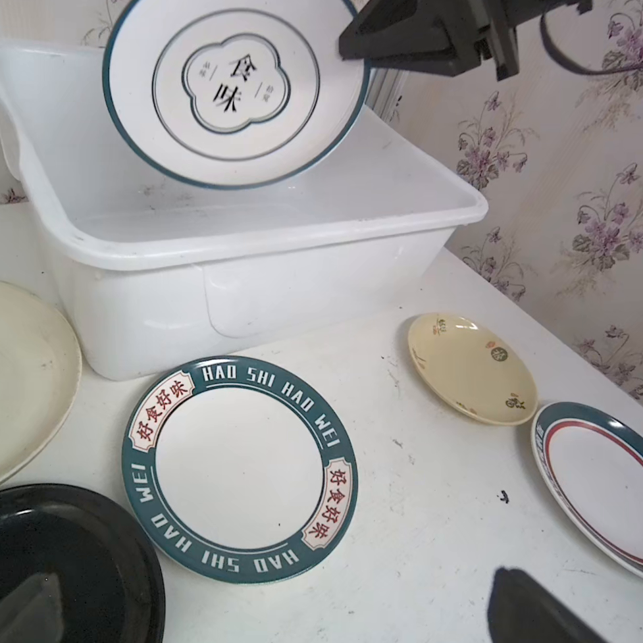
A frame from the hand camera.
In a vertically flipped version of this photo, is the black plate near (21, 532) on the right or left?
left
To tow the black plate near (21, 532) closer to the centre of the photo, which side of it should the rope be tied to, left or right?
right
